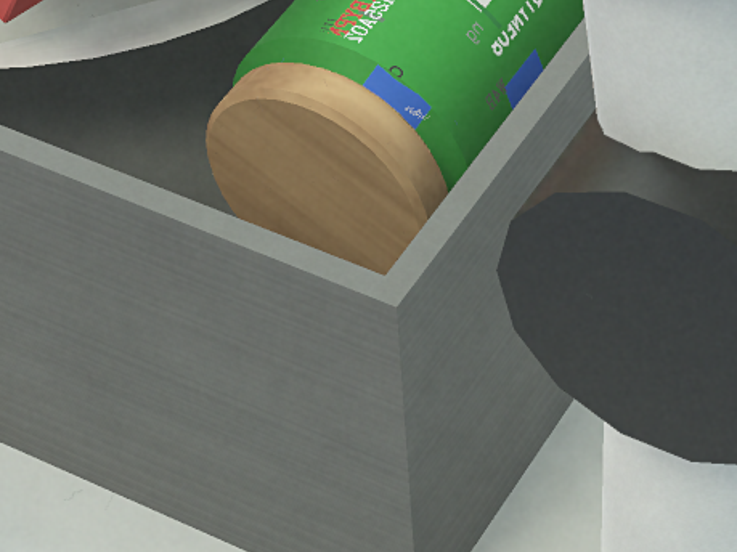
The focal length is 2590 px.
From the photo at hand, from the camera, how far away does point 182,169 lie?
75.9cm

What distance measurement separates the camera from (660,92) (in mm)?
428

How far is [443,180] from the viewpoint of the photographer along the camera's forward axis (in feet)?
2.238

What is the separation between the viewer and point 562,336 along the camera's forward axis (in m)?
0.469

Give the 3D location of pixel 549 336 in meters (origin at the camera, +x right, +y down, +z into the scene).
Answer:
(0.033, 0.011, 0.471)

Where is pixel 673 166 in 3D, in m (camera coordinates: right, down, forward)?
(0.052, -0.019, 0.437)

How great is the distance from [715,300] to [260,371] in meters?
0.187

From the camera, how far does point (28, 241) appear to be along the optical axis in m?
0.620

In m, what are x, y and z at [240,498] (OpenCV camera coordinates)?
(-0.032, 0.056, 0.650)

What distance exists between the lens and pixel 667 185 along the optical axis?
1.423 feet

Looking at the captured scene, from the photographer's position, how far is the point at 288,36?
688 mm

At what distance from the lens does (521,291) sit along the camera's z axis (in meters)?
0.467

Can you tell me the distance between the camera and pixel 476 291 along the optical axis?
0.600 m
